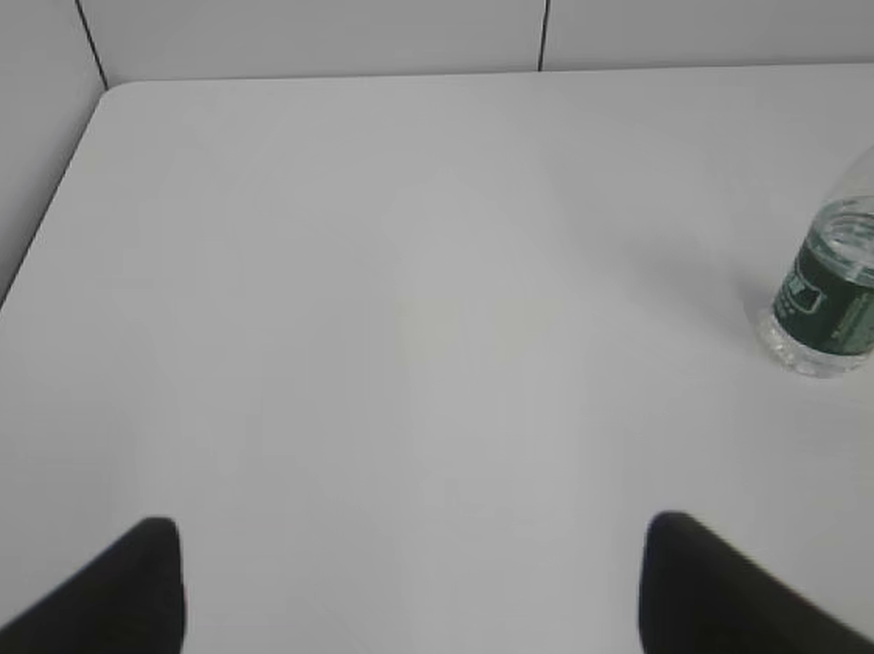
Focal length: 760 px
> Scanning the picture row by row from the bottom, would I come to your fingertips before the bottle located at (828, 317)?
Yes.
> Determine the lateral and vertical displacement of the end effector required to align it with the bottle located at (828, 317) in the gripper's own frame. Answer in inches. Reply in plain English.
The alignment correction needed for the bottle located at (828, 317) in the gripper frame is 9.1 inches to the right and 2.3 inches down.
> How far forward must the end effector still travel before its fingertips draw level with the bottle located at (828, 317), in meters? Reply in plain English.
The remaining forward travel before the fingers are even with the bottle located at (828, 317) is 0.303 meters.
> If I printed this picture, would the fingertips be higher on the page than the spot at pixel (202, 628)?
Yes.
